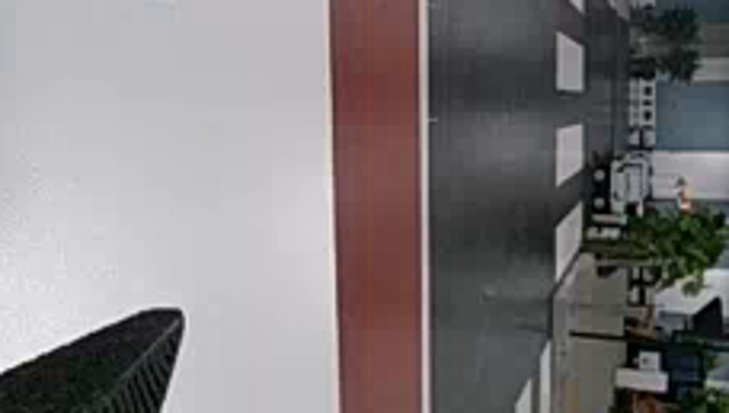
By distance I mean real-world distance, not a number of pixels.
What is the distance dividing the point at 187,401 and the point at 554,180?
20.206 ft

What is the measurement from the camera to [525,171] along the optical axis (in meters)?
5.168

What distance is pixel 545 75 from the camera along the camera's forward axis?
5793mm

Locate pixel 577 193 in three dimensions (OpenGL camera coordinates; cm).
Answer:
(244.0, 14.6, -774.2)

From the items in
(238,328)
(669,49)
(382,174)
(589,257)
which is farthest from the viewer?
(669,49)

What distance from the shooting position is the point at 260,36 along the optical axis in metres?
0.445

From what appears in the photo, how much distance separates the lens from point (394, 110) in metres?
2.863

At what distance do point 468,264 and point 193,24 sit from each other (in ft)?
11.656

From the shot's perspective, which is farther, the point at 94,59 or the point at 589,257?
the point at 589,257

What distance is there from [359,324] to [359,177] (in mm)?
570

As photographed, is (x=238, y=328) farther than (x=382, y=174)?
No

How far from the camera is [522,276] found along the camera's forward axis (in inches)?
203.48

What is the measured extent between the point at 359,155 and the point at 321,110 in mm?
2090

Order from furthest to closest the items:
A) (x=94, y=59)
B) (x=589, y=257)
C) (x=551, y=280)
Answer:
(x=589, y=257) > (x=551, y=280) > (x=94, y=59)

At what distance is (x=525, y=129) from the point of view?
16.827ft

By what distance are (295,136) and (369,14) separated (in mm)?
2184

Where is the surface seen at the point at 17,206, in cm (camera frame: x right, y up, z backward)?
(-13.9, 0.1, -30.0)

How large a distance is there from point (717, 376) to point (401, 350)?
33.156 feet

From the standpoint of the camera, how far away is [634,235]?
8743mm

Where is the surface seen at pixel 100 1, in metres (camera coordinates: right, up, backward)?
(-0.121, 0.095, -0.329)

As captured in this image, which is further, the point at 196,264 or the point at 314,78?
the point at 314,78

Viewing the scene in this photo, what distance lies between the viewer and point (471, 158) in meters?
3.832

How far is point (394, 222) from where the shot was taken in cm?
292.9
